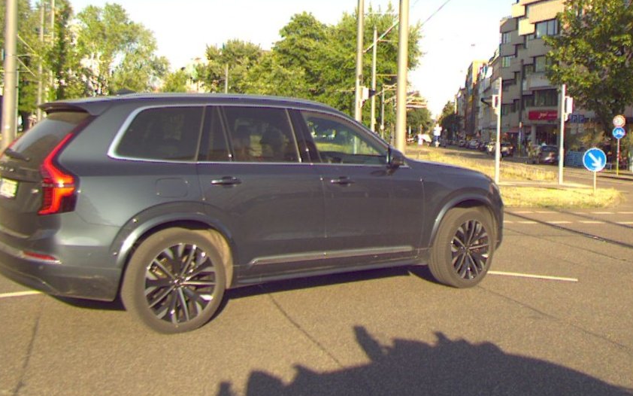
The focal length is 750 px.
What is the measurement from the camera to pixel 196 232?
589 centimetres

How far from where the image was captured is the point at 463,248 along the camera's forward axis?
23.7 ft

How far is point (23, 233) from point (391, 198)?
3.03m

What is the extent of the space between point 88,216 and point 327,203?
1.94 meters

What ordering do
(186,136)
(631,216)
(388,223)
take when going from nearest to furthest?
(186,136) → (388,223) → (631,216)

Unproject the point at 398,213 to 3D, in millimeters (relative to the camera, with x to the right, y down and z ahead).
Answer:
(740, 130, 6679)

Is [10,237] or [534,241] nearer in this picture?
[10,237]

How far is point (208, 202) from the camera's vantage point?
560 centimetres

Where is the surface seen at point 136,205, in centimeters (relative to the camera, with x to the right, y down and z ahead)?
(-125, 4, 526)

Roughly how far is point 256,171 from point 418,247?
182cm

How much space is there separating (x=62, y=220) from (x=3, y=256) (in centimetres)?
49

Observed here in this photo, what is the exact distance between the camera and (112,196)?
5231 mm

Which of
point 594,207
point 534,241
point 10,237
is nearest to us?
point 10,237

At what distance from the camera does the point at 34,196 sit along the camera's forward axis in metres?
5.10

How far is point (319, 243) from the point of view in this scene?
618 centimetres

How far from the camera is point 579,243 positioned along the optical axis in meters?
10.3

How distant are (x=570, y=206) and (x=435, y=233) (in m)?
10.4

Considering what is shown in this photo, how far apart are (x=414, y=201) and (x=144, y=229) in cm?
250

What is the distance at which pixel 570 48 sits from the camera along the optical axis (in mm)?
47815

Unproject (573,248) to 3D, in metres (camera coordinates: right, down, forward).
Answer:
(3.39, 0.64, 9.81)

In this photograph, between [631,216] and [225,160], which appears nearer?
[225,160]

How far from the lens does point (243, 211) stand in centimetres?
582

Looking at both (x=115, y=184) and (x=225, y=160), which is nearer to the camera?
(x=115, y=184)
